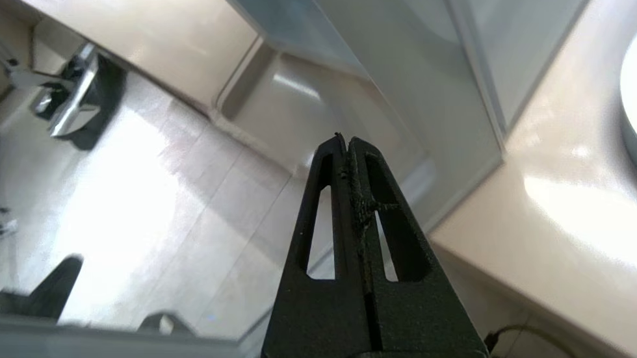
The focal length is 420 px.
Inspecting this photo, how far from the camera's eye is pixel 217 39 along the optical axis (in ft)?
2.557

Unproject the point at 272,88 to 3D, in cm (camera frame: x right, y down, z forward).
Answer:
(-7.2, -14.0, 65.4)

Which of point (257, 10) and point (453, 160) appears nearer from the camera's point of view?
point (453, 160)

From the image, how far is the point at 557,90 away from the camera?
0.430 m

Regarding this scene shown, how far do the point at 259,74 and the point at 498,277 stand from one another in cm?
45.8

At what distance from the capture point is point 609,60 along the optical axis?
16.32 inches

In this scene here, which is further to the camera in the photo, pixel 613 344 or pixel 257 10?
pixel 257 10

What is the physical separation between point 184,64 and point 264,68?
21.9cm

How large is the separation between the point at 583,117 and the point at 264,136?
39.6 cm

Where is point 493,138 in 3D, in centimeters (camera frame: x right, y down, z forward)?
(16.6, -3.8, 40.8)

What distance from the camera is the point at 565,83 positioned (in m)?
0.428

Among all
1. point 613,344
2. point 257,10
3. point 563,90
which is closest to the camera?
point 613,344

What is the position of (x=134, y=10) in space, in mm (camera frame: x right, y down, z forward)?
(-449, -409, 1020)

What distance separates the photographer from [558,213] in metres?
0.392

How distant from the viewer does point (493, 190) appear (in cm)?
42.9

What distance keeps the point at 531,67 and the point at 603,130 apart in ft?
0.291

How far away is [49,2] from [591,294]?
66.63 inches

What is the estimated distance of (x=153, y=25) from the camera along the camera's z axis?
939mm

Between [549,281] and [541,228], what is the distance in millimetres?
48

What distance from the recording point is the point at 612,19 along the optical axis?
42.5cm

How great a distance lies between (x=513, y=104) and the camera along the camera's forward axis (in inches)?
16.85

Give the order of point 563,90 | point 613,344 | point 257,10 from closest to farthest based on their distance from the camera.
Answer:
point 613,344, point 563,90, point 257,10

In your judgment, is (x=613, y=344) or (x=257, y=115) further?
(x=257, y=115)
